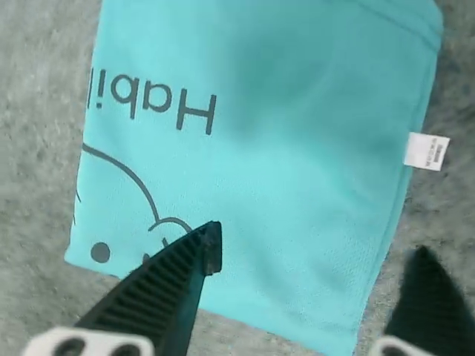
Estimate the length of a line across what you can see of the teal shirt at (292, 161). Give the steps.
Real size ≈ 16.8 cm
Edge pixels: (84, 123), (407, 183)
Size in pixels = √((407 − 84)² + (183 − 123)²) = 329 px
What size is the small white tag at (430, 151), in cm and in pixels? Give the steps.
Real size ≈ 1.8 cm
Edge pixels: (406, 148), (444, 154)
Size in pixels = √((444 − 406)² + (154 − 148)²) = 38 px
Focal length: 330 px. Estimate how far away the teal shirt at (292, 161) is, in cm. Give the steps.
Depth = focal length × real size / size in pixels = 330 × 16.8 / 329 = 16.9 cm
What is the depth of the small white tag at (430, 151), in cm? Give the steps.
Depth = focal length × real size / size in pixels = 330 × 1.8 / 38 = 15.6 cm
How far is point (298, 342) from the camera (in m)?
0.198
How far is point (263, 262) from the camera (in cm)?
18.4
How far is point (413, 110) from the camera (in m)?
0.154
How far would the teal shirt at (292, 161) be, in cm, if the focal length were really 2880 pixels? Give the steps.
Depth = focal length × real size / size in pixels = 2880 × 16.8 / 329 = 147.1 cm
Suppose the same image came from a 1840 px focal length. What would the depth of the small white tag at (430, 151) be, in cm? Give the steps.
Depth = focal length × real size / size in pixels = 1840 × 1.8 / 38 = 87.2 cm
